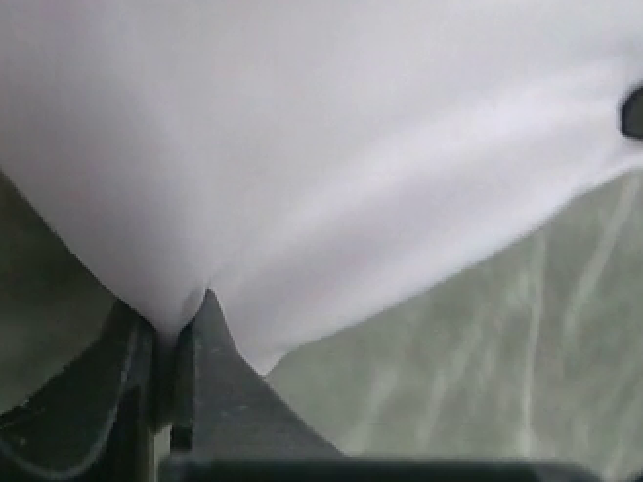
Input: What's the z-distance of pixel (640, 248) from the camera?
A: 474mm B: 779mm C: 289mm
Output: C
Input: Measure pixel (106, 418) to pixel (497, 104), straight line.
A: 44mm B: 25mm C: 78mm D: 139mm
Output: D
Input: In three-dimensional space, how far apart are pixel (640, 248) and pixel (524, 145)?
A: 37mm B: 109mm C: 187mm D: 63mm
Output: B
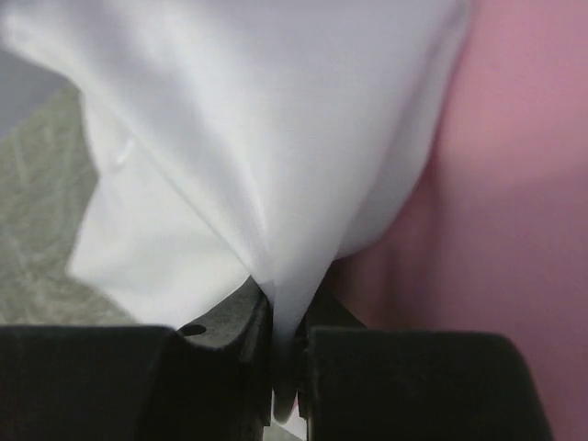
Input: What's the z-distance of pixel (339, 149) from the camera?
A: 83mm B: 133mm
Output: B
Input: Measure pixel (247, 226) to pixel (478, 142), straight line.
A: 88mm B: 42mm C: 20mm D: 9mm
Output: A
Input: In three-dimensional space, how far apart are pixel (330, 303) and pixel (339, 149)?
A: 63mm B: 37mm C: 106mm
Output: A
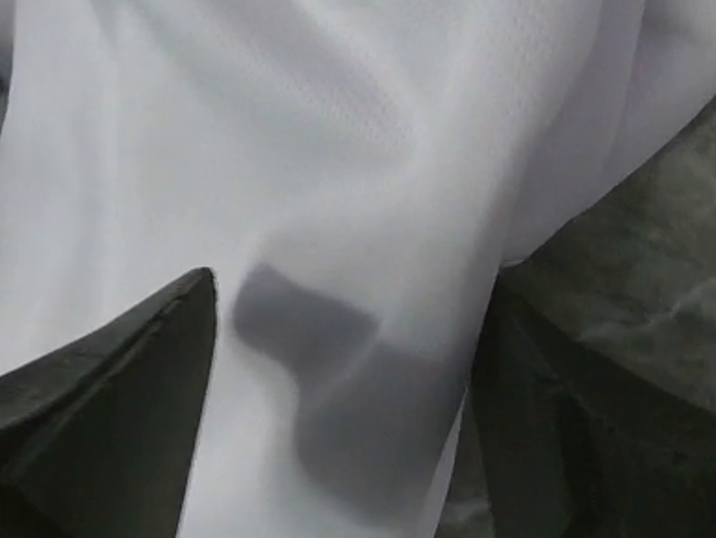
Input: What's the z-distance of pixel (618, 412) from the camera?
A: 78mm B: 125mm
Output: A
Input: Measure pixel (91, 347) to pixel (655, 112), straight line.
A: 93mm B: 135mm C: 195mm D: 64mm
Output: A
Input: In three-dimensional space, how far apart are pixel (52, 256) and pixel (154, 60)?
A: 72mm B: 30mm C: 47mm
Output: A
